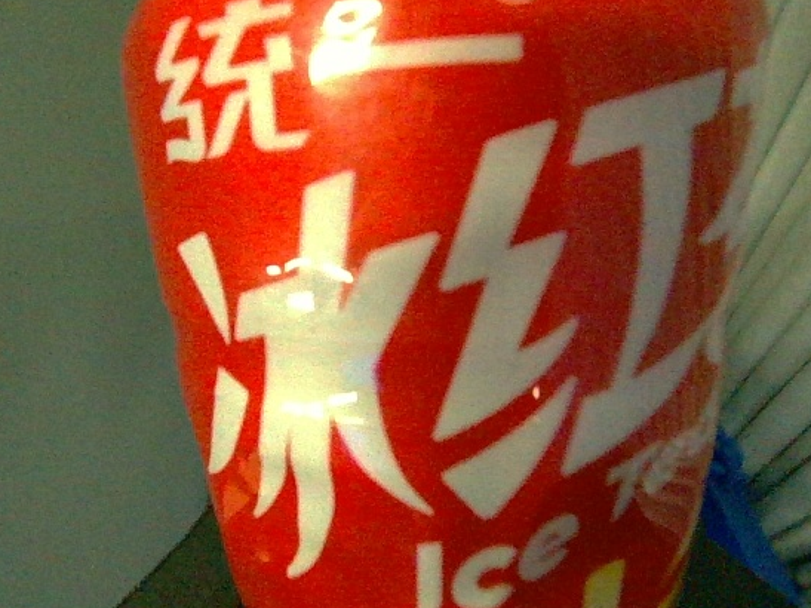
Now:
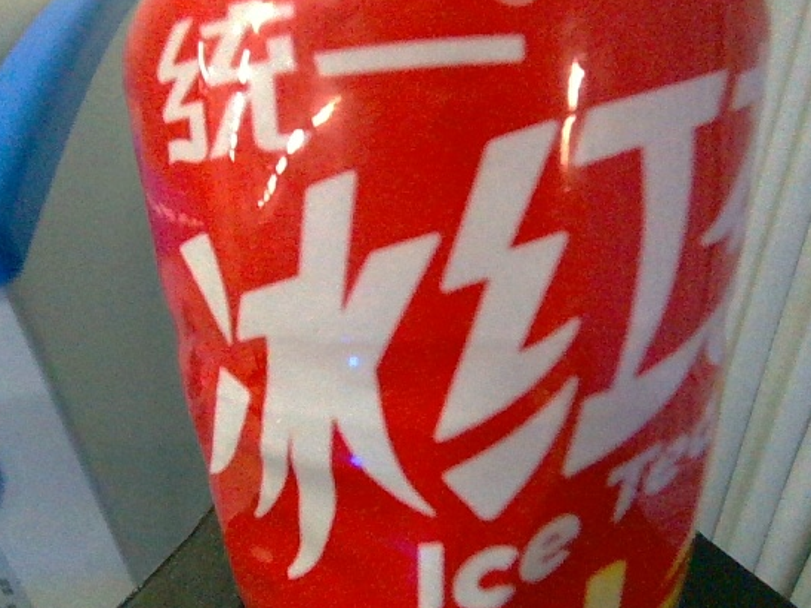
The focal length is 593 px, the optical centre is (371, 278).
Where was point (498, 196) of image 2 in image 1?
moved
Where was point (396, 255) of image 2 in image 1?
moved
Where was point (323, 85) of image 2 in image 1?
moved
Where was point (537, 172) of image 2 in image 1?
moved
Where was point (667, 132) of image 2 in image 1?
moved
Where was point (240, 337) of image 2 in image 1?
moved
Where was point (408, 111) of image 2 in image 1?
moved
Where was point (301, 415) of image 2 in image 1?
moved
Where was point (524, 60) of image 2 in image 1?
moved
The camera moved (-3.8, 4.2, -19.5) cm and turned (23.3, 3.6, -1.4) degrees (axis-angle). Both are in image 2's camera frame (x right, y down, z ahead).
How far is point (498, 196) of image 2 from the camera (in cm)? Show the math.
Match in image 1: it moved, so can't triangulate
Depth by eye ≈ 5.0 cm
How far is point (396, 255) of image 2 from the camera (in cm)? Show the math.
Match in image 1: it moved, so can't triangulate
Depth by eye ≈ 5.2 cm
